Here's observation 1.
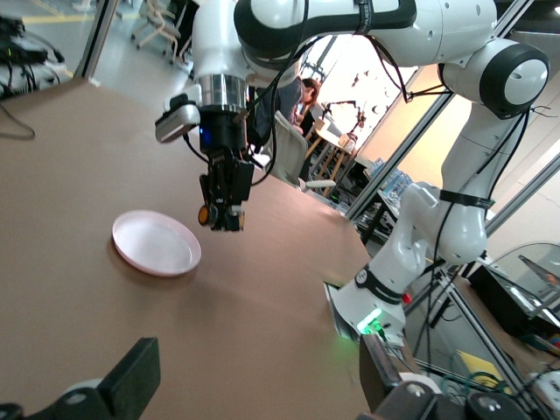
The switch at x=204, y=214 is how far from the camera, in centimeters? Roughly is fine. ~57 centimetres
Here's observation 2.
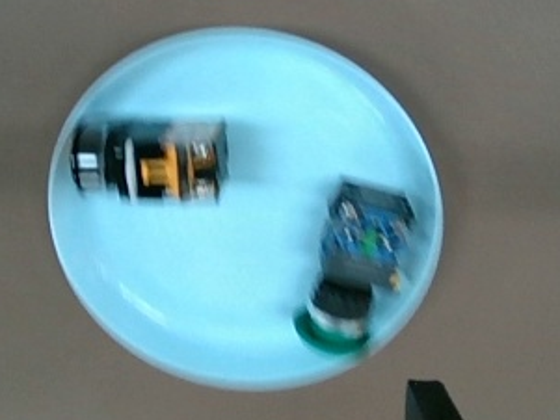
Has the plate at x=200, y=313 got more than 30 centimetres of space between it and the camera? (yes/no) Yes
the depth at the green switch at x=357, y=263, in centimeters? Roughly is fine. ~34 centimetres
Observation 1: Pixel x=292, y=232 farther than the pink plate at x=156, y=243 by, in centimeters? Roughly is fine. ~44 centimetres
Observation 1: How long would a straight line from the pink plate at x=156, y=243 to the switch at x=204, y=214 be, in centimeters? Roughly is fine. ~21 centimetres
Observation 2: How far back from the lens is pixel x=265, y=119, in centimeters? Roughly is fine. ~33 centimetres
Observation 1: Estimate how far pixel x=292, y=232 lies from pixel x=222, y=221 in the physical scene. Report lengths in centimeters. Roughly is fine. ~62 centimetres
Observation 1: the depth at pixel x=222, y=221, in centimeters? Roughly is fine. ~56 centimetres
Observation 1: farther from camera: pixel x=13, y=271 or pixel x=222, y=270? Pixel x=222, y=270
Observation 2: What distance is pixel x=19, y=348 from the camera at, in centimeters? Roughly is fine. ~40 centimetres
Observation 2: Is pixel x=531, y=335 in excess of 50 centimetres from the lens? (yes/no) No
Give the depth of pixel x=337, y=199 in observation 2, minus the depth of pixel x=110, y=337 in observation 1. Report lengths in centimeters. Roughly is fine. -18 centimetres
